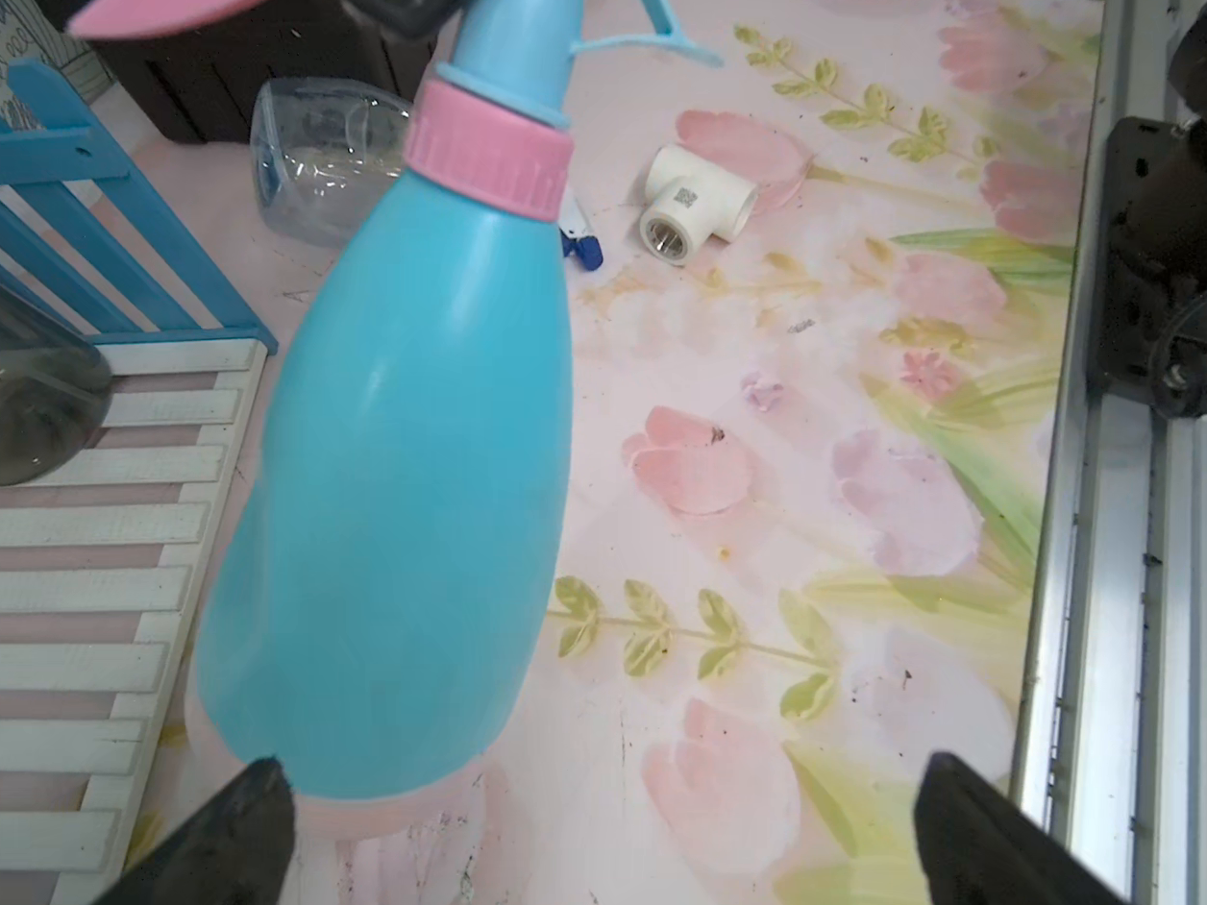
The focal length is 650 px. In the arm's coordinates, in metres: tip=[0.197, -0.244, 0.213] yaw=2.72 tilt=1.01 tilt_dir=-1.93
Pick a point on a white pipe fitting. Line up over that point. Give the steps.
White pipe fitting: pixel (692, 200)
Spot straight below the gripper: (659, 821)
Gap right in the image ≈ 0.036 m
Gap up in the image ≈ 0.289 m
Image right, in the arm's axes = (cos(yaw), sin(yaw)) = (cos(2.72), sin(2.72)) = (-0.912, 0.409)
Image up, in the arm's axes = (-sin(yaw), cos(yaw)) = (-0.409, -0.912)
Move = gap right × image right + gap up × image up = 0.036 × (-0.912, 0.409) + 0.289 × (-0.409, -0.912) = (-0.151, -0.249) m
Goal = tip + move = (0.197, -0.244) + (-0.151, -0.249) = (0.046, -0.493) m
Length of the move = √((-0.151)² + (-0.249)²) = 0.291 m
Lined up already (within 0.02 m)? 0.291 ≥ 0.02, so no
